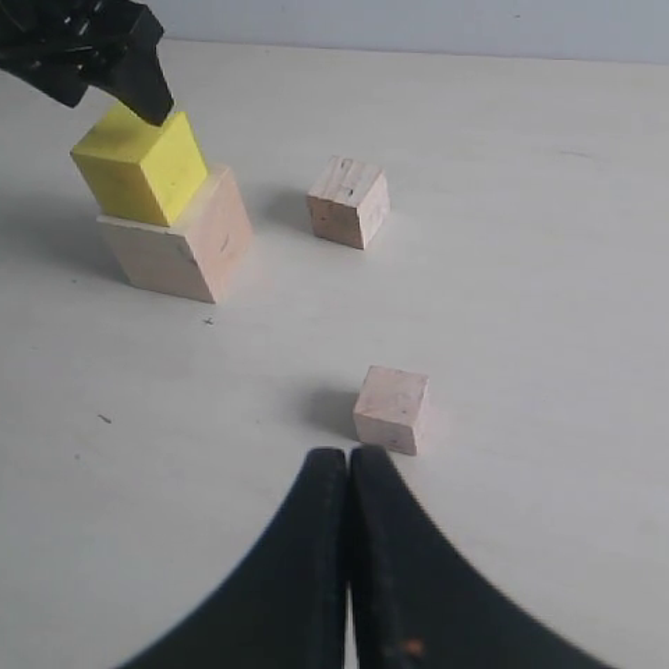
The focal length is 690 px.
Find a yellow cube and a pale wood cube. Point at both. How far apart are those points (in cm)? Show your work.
Yellow cube: at (144, 170), depth: about 46.4 cm
Pale wood cube: at (349, 202), depth: about 53.5 cm
Difference in the image plane: about 13.9 cm
Depth difference = 53.5 - 46.4 = 7.1 cm
Total distance = sqrt(difference in the image plane^2 + depth difference^2) = sqrt(13.9^2 + 7.1^2) = 15.6 cm
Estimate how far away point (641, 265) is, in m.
0.518
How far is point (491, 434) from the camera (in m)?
0.451
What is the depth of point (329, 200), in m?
0.542
